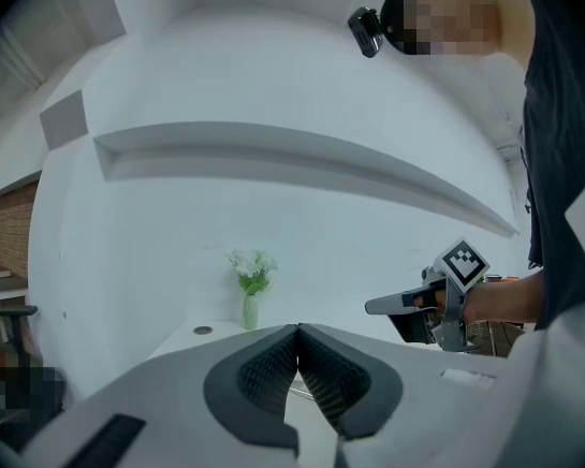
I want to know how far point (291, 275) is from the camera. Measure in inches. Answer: 25.9 in
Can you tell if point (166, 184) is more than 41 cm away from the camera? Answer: yes
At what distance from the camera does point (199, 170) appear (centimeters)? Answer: 62.8 cm
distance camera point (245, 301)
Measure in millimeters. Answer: 534 mm
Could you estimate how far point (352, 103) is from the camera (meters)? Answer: 0.632 m
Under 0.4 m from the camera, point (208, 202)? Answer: no
